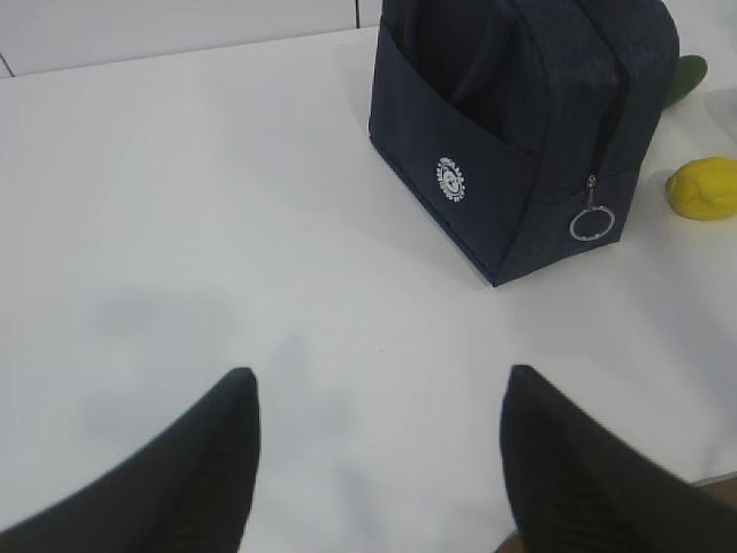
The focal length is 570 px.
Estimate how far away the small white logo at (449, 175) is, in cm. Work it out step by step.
Actual size ≈ 3.4 cm
Edge pixels: (443, 158), (458, 200)
Apparent size = √((458 - 443)² + (200 - 158)²) = 45 px
Depth = focal length · actual size / apparent size = 570 · 3.4 / 45 = 43.1 cm
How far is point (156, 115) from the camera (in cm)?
60.2
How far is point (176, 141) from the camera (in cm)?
57.5
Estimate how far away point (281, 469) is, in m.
0.36
